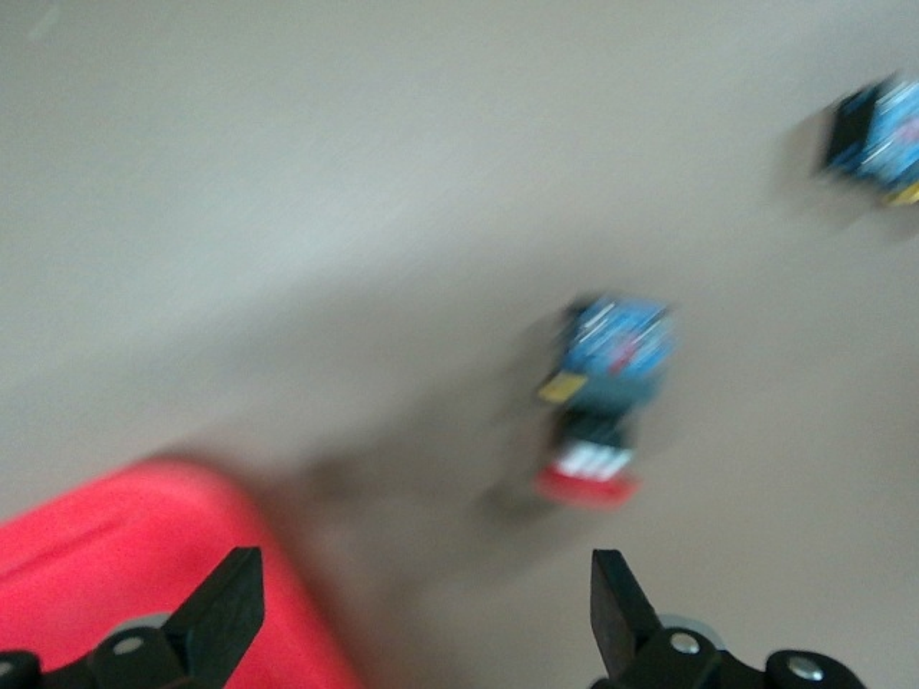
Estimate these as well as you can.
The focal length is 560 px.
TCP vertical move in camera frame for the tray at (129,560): Down
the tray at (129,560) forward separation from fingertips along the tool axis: 4.8 centimetres
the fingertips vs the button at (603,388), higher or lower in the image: Lower
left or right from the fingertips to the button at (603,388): Right
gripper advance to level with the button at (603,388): 5.7 centimetres
